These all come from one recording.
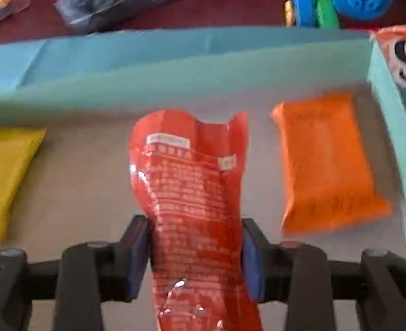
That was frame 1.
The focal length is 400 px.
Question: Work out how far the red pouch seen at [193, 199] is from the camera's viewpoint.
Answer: approximately 14 cm

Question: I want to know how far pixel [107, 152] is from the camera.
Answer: approximately 34 cm

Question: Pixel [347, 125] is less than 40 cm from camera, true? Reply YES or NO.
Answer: YES

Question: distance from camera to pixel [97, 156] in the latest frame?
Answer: approximately 34 cm

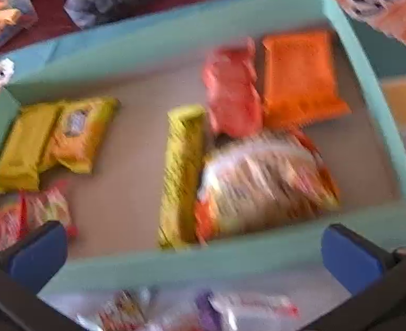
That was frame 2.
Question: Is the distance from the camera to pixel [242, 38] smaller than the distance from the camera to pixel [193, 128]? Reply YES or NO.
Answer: NO

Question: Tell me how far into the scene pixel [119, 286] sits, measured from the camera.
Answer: approximately 27 cm

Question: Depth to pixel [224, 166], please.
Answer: approximately 25 cm

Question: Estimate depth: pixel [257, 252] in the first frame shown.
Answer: approximately 10 cm

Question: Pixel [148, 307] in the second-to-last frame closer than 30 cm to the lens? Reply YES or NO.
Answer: YES

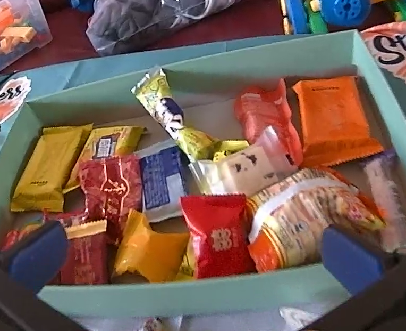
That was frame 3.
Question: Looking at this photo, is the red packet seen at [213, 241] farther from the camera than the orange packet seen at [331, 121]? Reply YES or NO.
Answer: NO

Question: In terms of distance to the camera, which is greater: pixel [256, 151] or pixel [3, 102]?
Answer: pixel [3, 102]

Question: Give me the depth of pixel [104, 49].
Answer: approximately 63 cm

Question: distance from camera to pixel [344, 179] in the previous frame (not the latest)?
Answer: approximately 26 cm

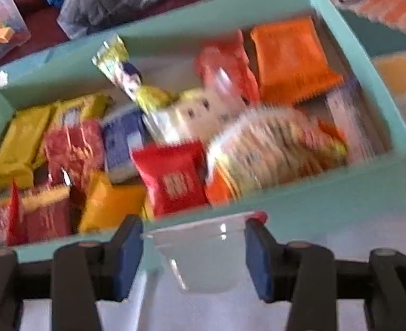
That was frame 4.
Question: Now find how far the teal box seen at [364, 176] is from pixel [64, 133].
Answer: approximately 26 cm

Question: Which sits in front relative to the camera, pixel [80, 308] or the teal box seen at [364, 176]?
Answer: pixel [80, 308]

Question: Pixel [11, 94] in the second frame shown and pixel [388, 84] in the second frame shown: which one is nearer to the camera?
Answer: pixel [388, 84] in the second frame shown

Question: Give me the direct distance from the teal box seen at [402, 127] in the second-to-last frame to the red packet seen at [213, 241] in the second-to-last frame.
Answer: approximately 16 cm

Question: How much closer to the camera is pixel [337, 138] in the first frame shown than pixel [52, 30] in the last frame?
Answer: 54 cm

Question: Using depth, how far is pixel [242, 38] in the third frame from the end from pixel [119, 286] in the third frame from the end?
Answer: approximately 26 cm

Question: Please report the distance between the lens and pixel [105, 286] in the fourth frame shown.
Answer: approximately 9 cm

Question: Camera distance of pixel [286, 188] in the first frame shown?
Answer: approximately 28 cm

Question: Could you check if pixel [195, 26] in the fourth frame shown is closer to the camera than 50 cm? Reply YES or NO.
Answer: YES

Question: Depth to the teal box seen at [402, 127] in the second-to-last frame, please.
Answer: approximately 27 cm

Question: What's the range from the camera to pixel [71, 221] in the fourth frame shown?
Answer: approximately 31 cm

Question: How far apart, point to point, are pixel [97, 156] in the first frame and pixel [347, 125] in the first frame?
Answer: approximately 21 cm

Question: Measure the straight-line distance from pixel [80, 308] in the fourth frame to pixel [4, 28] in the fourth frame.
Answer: approximately 87 cm

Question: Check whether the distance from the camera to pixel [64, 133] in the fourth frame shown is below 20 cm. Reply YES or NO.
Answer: NO

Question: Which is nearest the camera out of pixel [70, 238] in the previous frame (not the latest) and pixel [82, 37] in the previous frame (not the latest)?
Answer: pixel [70, 238] in the previous frame (not the latest)

